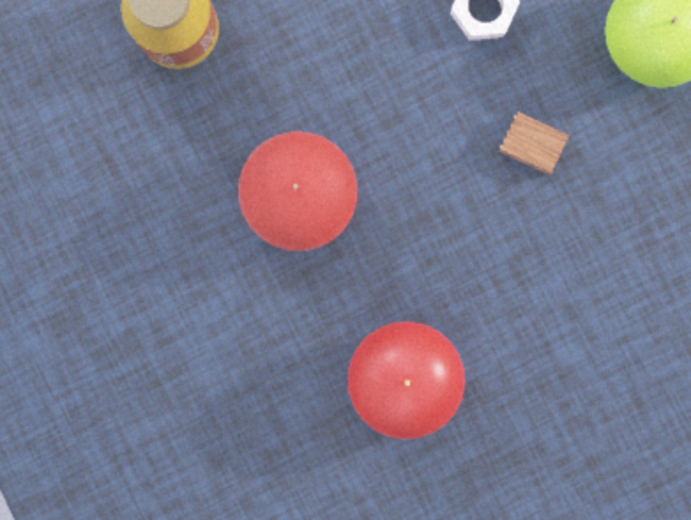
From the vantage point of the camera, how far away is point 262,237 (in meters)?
0.951

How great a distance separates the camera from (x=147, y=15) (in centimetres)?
89.1

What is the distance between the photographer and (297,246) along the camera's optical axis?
0.946 metres

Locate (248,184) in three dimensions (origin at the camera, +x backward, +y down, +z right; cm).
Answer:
(-93.8, -4.0, -5.2)

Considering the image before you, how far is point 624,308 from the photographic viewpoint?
983 mm

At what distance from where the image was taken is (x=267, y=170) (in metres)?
0.932

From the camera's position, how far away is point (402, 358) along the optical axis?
3.043ft

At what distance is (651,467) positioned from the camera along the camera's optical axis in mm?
981

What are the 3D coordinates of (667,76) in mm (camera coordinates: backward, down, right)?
(-945, -97, 170)

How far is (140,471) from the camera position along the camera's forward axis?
3.223ft

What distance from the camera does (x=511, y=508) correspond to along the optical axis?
98.1 centimetres
